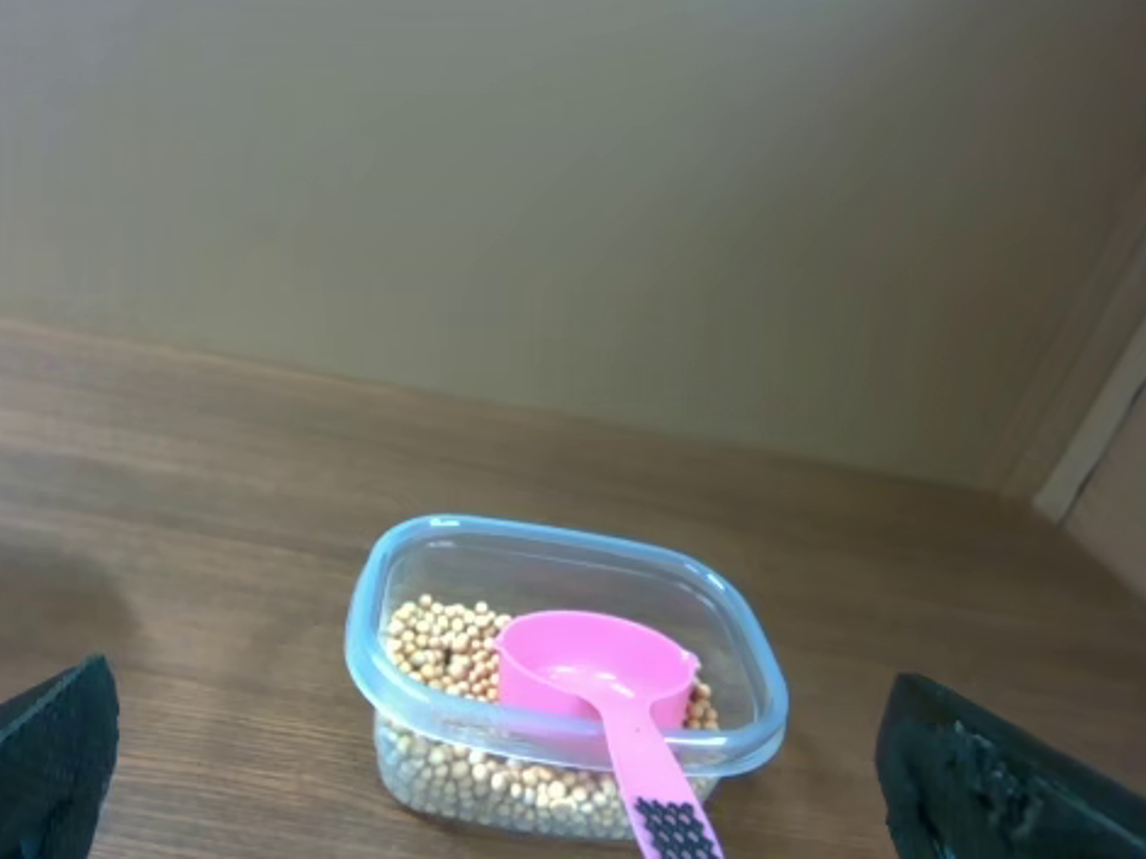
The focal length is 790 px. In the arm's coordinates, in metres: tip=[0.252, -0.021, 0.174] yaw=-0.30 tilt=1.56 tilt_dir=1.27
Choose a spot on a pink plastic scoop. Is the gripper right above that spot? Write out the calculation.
Pink plastic scoop: at (587, 665)
Where the gripper would land: below the image
Error right in the image ≈ 0.067 m
Error up in the image ≈ 0.182 m
Image right, in the arm's axes = (cos(yaw), sin(yaw)) = (cos(-0.30), sin(-0.30)) = (0.955, -0.296)
Image up, in the arm's axes = (-sin(yaw), cos(yaw)) = (0.296, 0.955)
Move = error right × image right + error up × image up = 0.067 × (0.955, -0.296) + 0.182 × (0.296, 0.955) = (0.118, 0.154) m
New position = tip + move = (0.252, -0.021) + (0.118, 0.154) = (0.370, 0.133) m
Distance to move = √(0.118² + 0.154²) = 0.194 m
Lined up (within 0.02 m)? 0.194 ≥ 0.02, so no
